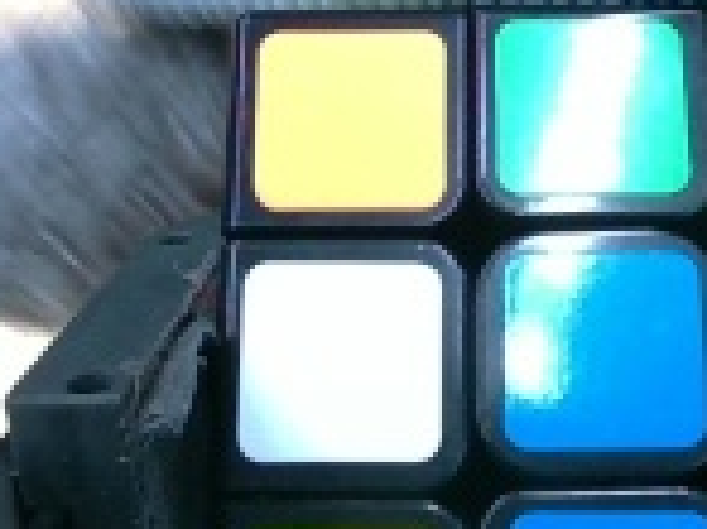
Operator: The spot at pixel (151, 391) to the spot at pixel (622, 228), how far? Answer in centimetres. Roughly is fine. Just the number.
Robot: 4
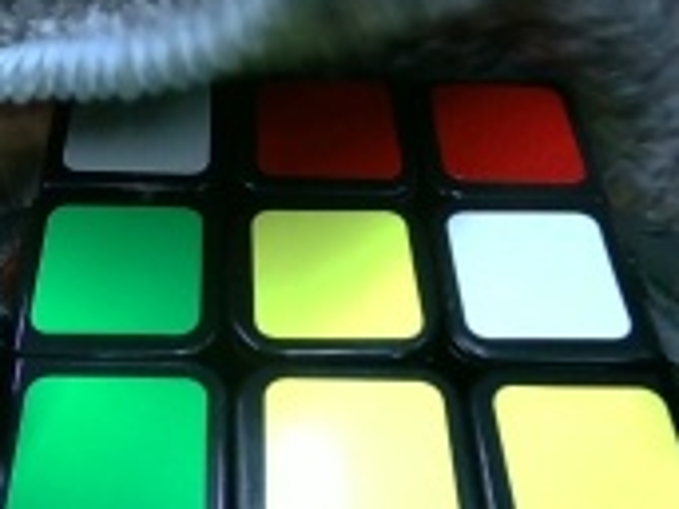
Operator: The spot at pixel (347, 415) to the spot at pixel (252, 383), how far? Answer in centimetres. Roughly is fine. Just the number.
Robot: 1
